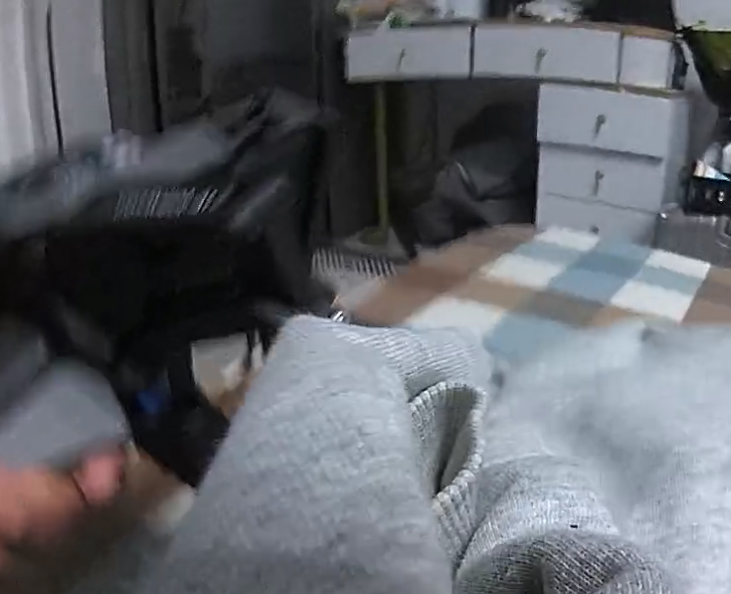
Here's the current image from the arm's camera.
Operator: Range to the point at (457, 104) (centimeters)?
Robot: Roughly 193.9 cm.
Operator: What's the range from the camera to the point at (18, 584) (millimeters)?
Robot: Roughly 251 mm.
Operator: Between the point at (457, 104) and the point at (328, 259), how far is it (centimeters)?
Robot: Roughly 64.2 cm.
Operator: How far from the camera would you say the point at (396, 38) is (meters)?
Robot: Roughly 1.524 m.
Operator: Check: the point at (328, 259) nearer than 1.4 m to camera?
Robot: Nope.
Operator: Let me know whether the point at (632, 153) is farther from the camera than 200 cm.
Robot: Nope.
